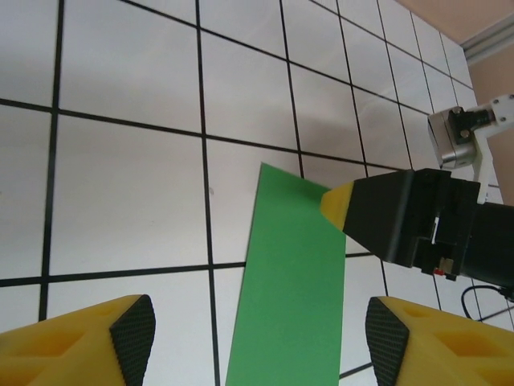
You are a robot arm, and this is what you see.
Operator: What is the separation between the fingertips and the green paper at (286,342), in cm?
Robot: Estimated at 17.4 centimetres.
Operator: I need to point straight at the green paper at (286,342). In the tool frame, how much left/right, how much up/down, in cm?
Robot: Go 2.2 centimetres right and 14.0 centimetres down.
